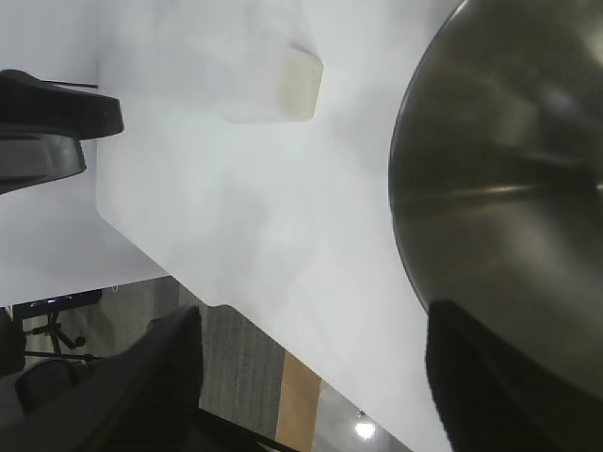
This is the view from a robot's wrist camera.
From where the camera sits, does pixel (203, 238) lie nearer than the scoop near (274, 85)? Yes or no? no
